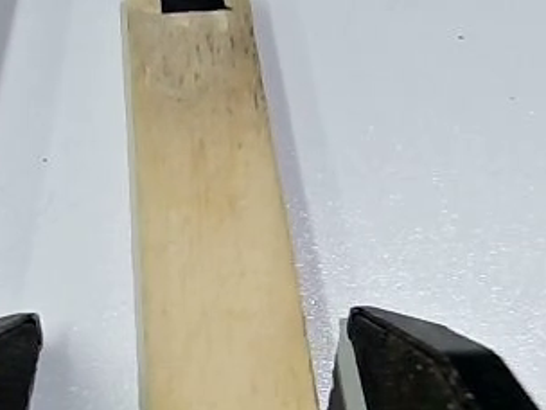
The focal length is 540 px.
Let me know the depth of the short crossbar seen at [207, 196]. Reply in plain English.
0.104 m.

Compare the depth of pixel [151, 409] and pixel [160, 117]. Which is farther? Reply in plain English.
It would be pixel [160, 117].

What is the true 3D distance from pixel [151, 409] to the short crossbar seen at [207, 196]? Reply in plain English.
I'd say 0.041 m.

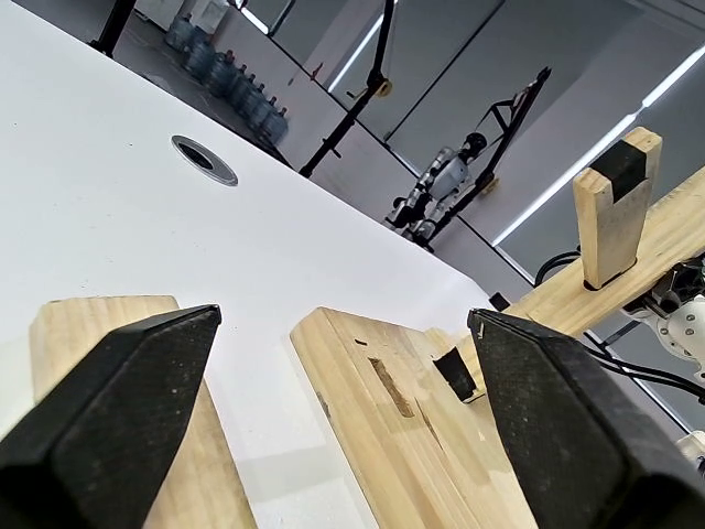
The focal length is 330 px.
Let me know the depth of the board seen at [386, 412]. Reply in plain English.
0.165 m.

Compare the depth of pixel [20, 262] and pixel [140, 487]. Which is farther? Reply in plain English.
It would be pixel [20, 262].

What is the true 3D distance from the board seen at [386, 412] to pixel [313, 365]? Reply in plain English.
I'd say 0.046 m.

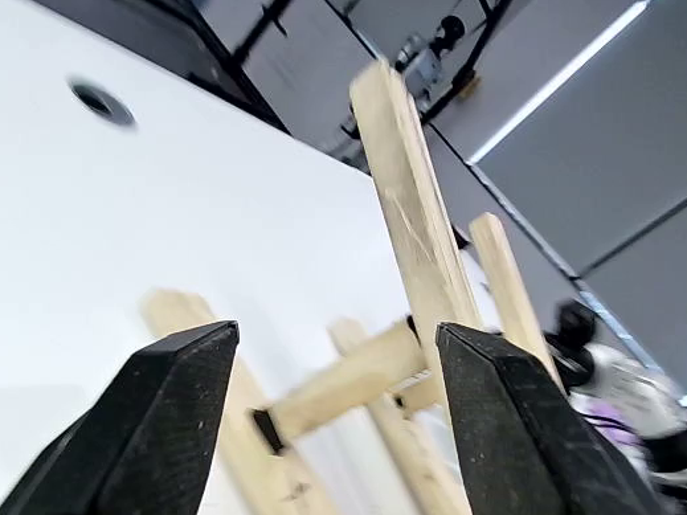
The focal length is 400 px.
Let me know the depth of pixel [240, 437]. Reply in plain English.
0.223 m.

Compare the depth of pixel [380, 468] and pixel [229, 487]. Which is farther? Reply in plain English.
It would be pixel [380, 468].

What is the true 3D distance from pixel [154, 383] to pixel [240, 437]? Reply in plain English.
I'd say 0.183 m.

